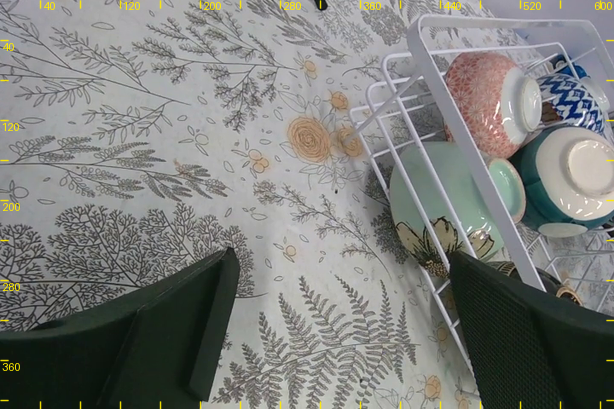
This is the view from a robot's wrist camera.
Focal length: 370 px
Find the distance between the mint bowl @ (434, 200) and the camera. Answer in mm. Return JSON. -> {"value_mm": 266}
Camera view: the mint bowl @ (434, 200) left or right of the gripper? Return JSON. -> {"value": "right"}
